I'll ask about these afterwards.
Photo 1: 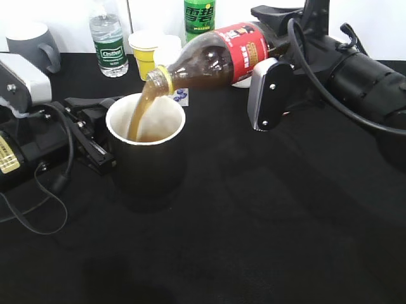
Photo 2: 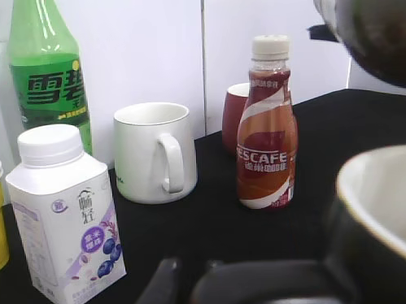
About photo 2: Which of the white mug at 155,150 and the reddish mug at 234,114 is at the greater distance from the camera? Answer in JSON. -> {"result": "reddish mug"}
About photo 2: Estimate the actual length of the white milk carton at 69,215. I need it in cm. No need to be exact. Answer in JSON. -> {"result_cm": 12}
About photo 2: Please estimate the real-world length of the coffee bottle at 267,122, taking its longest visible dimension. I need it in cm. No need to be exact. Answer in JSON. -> {"result_cm": 15}
